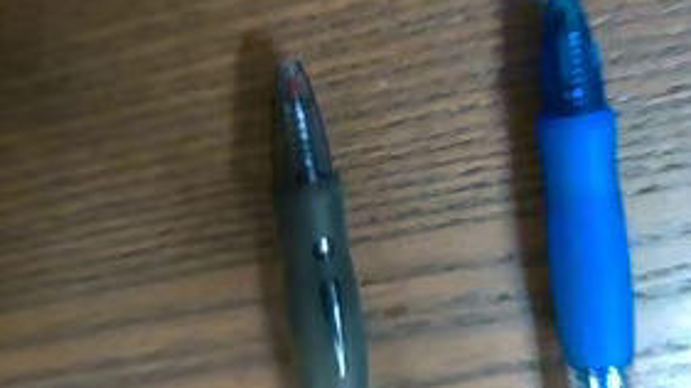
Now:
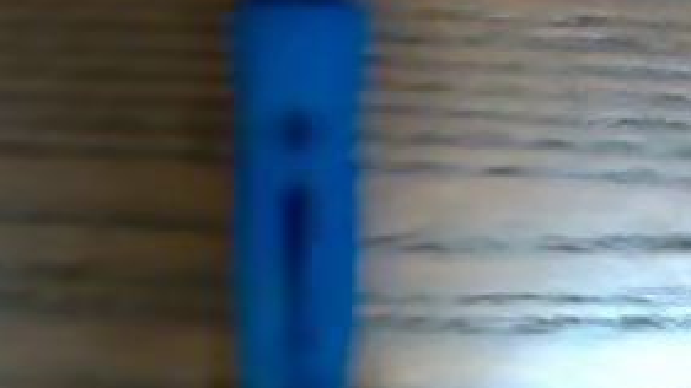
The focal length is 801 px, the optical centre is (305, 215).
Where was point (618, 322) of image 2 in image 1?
out of view
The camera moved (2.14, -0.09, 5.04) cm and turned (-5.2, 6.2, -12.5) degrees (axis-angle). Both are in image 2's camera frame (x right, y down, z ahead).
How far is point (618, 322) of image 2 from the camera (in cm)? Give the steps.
Match in image 1: out of view, so can't triangulate
Estimated depth ≈ 8.9 cm
